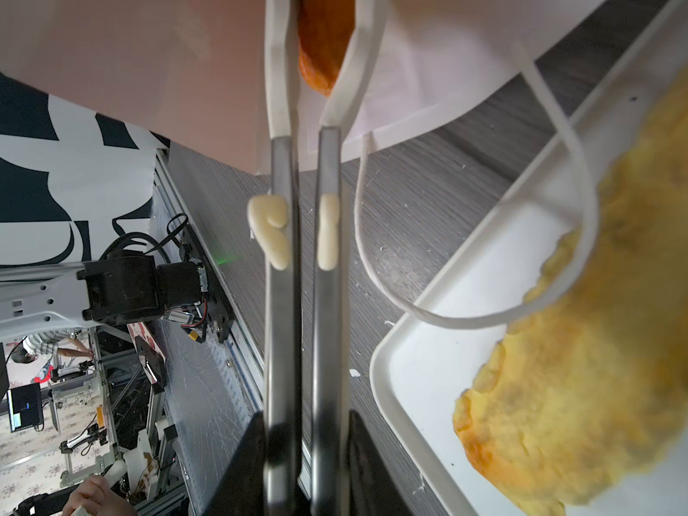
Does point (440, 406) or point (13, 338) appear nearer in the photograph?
point (440, 406)

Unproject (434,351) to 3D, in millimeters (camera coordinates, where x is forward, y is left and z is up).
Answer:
(192, -55, -55)

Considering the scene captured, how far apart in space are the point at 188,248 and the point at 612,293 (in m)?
0.484

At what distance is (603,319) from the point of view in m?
0.113

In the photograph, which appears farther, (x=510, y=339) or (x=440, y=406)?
(x=440, y=406)

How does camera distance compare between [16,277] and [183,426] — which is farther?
[183,426]

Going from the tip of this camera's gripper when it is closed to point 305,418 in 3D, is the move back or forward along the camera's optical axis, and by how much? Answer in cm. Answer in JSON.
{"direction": "forward", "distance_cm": 4.5}

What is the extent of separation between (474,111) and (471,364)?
0.433ft

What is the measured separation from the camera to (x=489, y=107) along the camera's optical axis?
16.1 cm

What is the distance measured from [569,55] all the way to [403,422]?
209mm

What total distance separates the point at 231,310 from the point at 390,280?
0.863ft

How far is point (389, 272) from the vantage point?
0.695 feet

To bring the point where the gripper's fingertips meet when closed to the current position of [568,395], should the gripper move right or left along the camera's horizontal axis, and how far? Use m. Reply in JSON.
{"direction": "right", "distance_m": 0.098}

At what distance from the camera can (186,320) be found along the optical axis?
412 mm

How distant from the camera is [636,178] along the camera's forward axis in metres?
0.106

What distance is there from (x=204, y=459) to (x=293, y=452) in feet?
2.027

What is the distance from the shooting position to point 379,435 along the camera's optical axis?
23.3 centimetres

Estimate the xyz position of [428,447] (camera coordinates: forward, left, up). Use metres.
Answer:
(0.201, -0.054, -0.119)

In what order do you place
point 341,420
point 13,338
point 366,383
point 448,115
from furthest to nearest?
1. point 13,338
2. point 366,383
3. point 448,115
4. point 341,420

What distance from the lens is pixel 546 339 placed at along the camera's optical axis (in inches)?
4.90

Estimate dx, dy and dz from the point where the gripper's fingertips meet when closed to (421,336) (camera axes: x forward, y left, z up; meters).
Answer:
(0.104, -0.063, 0.003)

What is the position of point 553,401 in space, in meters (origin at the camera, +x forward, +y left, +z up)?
(0.125, -0.081, -0.053)

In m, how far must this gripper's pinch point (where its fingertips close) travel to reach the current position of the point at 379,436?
0.167

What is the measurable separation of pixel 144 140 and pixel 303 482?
67.8 centimetres

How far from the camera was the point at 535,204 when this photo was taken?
0.150 m

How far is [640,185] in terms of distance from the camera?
0.346 ft

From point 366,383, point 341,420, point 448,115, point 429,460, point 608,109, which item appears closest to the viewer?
point 341,420
